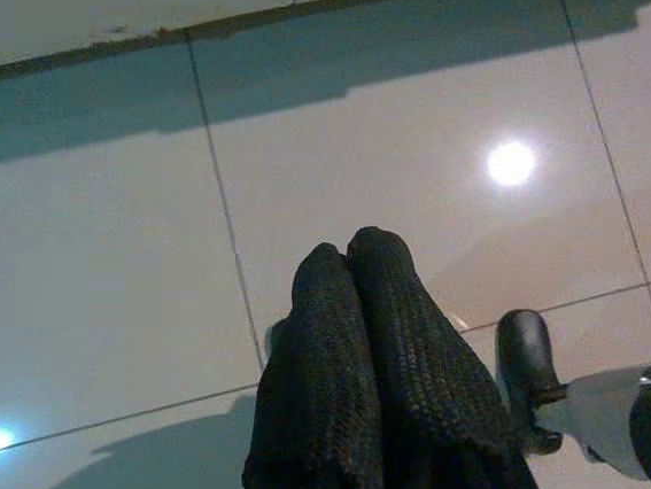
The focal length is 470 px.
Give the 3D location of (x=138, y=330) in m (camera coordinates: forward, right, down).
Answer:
(0.617, -0.249, 0.114)

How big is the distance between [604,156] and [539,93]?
134mm

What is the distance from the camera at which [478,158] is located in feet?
2.210

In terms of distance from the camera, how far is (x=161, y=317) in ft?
2.034

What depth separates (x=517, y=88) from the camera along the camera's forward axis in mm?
689

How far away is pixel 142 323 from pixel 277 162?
0.926ft

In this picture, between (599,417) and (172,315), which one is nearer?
(599,417)

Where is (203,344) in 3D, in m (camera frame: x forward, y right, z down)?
(0.621, -0.162, 0.133)

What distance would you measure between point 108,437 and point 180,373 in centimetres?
12.4

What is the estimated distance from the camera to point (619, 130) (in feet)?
2.295

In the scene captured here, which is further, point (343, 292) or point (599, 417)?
point (599, 417)

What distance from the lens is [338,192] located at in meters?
0.651

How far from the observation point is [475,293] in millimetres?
655

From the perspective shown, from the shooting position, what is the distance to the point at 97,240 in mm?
623

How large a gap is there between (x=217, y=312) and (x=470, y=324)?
0.344 metres

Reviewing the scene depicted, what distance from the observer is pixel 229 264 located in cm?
63.2

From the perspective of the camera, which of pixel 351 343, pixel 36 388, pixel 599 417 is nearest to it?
pixel 351 343

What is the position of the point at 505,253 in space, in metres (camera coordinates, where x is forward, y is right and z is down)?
(0.665, 0.253, 0.012)

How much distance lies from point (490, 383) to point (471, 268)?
619 millimetres

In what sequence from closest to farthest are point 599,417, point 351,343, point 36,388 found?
point 351,343
point 599,417
point 36,388

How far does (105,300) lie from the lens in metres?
0.618

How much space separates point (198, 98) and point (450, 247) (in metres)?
0.409
